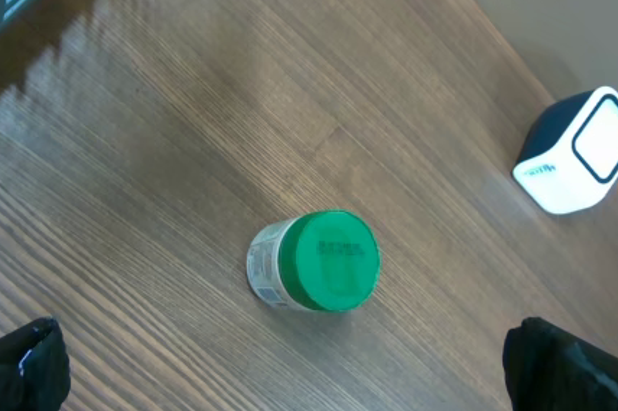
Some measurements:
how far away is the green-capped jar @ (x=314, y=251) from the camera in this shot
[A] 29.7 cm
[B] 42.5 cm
A
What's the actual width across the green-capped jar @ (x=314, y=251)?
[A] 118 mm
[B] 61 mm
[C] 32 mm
B
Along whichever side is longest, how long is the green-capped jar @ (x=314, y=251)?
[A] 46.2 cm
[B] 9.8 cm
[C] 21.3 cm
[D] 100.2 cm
B
